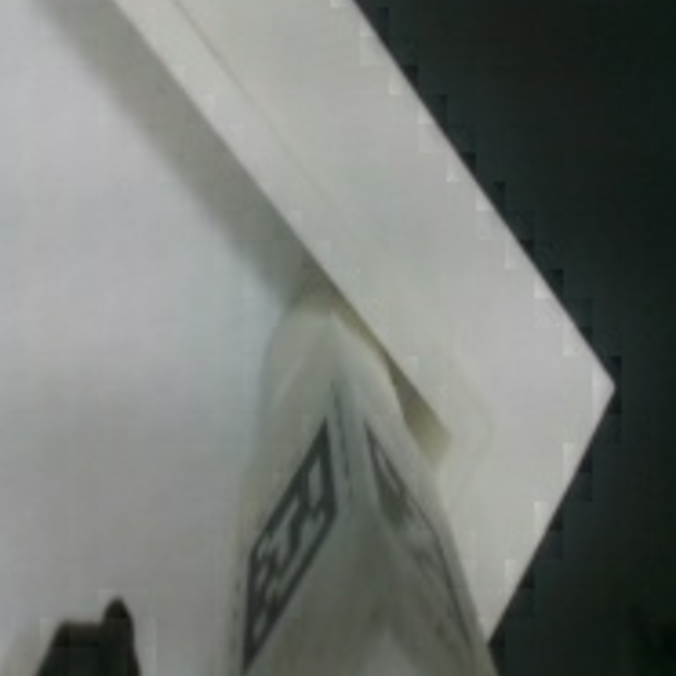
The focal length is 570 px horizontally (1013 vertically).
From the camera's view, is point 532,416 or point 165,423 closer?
point 532,416

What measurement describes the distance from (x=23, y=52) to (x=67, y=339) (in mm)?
39

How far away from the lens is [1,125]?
0.133 m

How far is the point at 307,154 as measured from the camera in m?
0.113

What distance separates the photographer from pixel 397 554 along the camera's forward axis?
74 mm

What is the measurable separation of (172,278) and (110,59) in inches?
1.23

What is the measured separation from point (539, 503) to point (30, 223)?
0.124 m

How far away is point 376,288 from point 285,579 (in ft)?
0.164

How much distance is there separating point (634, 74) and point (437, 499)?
8.3 centimetres

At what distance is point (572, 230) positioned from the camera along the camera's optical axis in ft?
0.496

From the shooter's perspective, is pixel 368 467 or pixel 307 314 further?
pixel 307 314

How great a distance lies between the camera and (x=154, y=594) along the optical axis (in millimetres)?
157

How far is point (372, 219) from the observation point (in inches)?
4.58

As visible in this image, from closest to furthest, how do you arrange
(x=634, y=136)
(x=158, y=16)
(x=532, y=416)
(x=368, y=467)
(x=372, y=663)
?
(x=372, y=663), (x=368, y=467), (x=158, y=16), (x=532, y=416), (x=634, y=136)

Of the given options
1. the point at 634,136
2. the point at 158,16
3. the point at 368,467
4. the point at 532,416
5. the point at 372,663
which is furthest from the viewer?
the point at 634,136

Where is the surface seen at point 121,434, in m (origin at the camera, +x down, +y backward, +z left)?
(0.014, -0.148, 0.056)

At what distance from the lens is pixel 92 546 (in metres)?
0.153

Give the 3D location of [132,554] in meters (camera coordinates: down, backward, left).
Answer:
(0.033, -0.155, 0.055)

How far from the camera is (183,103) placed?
135 mm

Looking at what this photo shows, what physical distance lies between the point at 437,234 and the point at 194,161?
0.195 feet

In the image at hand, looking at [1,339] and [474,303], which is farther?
[1,339]

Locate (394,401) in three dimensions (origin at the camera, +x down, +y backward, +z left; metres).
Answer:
(0.008, -0.124, -0.012)

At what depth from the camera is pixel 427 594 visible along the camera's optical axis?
0.077m
